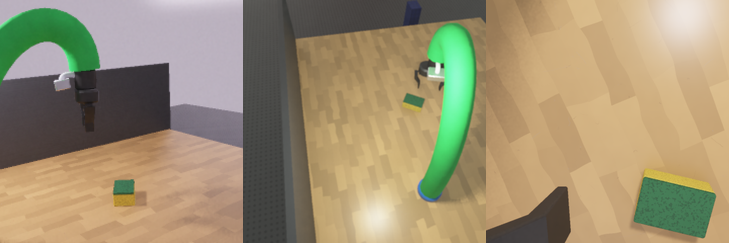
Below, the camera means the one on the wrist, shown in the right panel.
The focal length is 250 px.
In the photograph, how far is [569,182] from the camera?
1.174ft

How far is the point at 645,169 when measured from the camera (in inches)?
12.91

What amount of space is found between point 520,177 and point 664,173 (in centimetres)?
20.2

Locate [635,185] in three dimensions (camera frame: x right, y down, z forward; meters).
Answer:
(0.039, 0.088, 0.341)

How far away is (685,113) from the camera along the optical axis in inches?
12.45

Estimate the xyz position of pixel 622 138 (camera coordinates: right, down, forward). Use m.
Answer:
(0.021, 0.022, 0.336)

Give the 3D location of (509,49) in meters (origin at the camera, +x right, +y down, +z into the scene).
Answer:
(-0.126, -0.095, 0.350)

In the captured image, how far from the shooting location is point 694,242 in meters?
0.335

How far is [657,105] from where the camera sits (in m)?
0.322

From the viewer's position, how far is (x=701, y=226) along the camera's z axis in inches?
11.39

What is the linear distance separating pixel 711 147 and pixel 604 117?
0.484 feet

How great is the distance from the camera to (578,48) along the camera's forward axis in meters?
0.333

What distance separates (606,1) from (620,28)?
37mm

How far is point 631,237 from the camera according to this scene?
351 mm

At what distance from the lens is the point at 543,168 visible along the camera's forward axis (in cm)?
36.3
